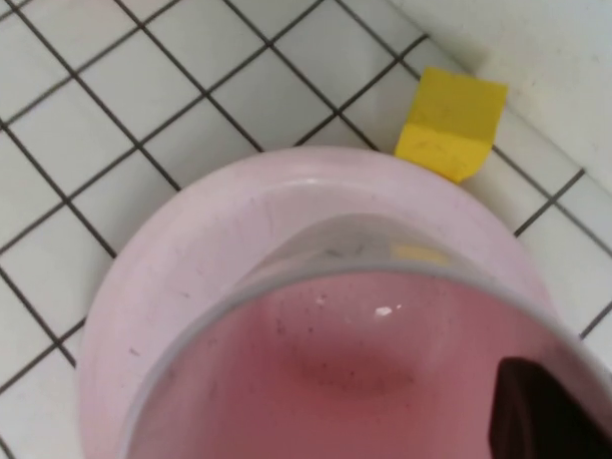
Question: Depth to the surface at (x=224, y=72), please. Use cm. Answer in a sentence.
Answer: The distance between the camera and the surface at (x=224, y=72) comes out to 34.0 cm.

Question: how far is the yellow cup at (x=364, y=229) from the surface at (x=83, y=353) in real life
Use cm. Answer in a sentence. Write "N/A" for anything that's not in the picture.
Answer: N/A

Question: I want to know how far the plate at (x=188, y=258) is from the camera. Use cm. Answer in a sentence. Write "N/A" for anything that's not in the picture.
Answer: The range from the camera to the plate at (x=188, y=258) is 30.3 cm.

